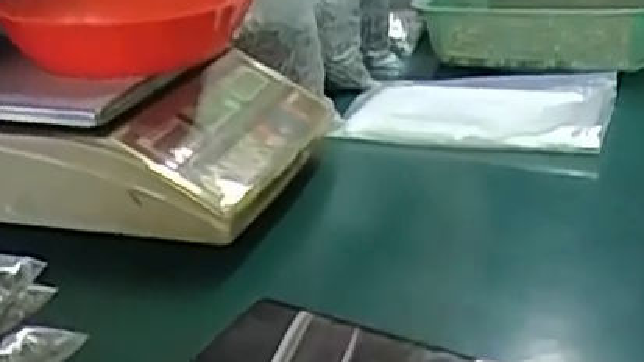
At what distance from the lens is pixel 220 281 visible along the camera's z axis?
2.230 feet

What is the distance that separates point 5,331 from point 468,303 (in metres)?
0.30

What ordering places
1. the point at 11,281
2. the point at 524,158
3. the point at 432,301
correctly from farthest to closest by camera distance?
the point at 524,158 > the point at 432,301 > the point at 11,281

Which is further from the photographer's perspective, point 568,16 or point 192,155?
point 568,16

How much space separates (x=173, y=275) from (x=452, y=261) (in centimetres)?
20.4

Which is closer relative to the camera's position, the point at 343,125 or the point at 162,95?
the point at 162,95

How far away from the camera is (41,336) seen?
1.589ft

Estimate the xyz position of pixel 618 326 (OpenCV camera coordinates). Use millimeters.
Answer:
(181, 89, 577)

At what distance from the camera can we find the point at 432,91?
3.173 feet

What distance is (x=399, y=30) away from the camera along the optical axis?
117.5 centimetres

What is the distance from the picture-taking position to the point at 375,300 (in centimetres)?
65.9

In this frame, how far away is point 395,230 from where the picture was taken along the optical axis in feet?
2.45

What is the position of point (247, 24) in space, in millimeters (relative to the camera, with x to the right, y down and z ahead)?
(-71, -148, 899)

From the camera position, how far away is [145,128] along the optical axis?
70.0 centimetres

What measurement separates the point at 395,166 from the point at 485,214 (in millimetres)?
132

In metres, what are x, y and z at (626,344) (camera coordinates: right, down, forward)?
(0.181, 0.097, 0.559)

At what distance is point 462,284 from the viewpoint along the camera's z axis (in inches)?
25.78

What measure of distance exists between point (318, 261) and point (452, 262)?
0.10 meters

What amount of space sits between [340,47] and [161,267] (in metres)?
0.42

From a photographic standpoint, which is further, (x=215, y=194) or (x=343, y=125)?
(x=343, y=125)

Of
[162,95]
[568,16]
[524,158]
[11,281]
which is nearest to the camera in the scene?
[11,281]

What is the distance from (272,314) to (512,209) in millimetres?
269

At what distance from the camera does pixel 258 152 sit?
2.430 feet
